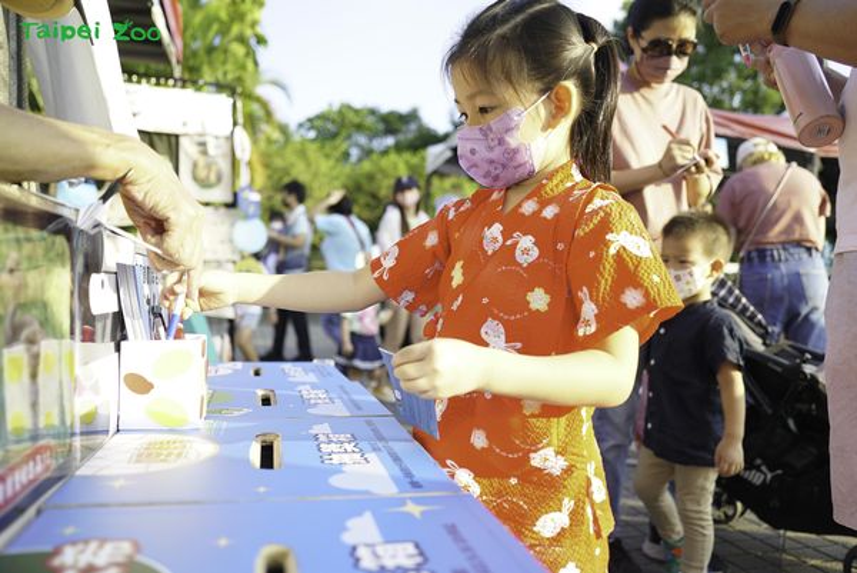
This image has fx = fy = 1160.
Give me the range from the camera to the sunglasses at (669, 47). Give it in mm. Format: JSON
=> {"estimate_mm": 2352}
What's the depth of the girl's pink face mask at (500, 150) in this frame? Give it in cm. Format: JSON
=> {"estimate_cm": 153.0}
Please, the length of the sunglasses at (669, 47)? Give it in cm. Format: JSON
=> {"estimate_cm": 11.3}
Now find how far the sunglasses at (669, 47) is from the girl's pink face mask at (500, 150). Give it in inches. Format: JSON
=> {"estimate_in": 37.8}
